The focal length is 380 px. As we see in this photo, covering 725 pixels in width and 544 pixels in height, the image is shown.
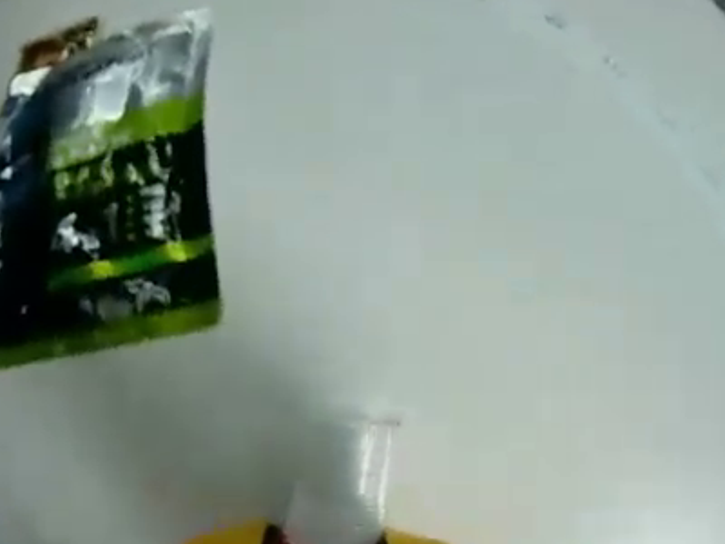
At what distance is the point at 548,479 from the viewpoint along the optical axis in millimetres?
115

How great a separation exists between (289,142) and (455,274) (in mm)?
75

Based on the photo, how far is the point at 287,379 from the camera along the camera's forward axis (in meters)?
0.115

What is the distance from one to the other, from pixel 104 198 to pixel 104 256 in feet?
0.078

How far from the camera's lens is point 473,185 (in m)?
0.136

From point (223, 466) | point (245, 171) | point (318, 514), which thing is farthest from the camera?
point (245, 171)

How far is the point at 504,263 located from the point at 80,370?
157 mm

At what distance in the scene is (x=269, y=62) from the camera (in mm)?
142

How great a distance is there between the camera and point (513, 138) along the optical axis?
14.4 cm

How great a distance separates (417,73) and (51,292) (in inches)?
6.63

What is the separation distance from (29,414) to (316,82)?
0.175 metres

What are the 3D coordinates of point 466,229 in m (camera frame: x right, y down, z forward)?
(0.036, -0.016, 0.132)

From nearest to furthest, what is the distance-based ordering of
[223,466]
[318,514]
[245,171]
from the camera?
[318,514] → [223,466] → [245,171]

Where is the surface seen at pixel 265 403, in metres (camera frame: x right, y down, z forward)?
(-0.030, 0.041, 0.113)

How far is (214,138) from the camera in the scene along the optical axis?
5.15 inches

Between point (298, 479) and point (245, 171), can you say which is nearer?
point (298, 479)

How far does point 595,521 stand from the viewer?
113 millimetres

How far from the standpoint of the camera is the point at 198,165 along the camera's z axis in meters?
0.127

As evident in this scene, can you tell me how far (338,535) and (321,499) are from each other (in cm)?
1.1

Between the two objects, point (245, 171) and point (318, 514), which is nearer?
point (318, 514)

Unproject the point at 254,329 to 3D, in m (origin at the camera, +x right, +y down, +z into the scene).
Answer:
(-0.034, 0.018, 0.118)

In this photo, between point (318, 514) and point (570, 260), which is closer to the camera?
point (318, 514)

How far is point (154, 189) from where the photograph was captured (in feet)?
0.405
